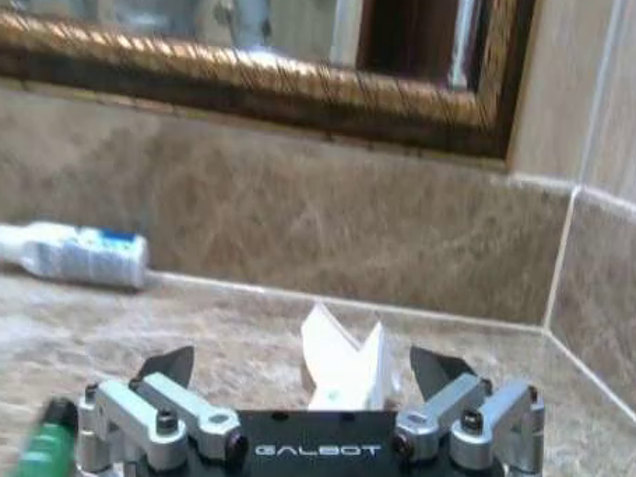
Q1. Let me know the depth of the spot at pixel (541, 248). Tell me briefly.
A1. About 50 cm.

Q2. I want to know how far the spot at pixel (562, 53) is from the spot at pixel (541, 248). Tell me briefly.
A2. 15 cm

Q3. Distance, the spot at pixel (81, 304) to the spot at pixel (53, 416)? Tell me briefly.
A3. Best guess: 16 cm.

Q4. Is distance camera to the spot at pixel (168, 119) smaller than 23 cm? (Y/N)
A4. N

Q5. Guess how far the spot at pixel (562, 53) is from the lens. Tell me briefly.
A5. About 48 cm from the camera.

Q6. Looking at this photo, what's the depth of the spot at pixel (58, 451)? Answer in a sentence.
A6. I'd say 23 cm.

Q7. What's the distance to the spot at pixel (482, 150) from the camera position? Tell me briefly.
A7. Depth: 47 cm.

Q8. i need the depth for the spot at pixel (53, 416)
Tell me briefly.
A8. Close to 24 cm.

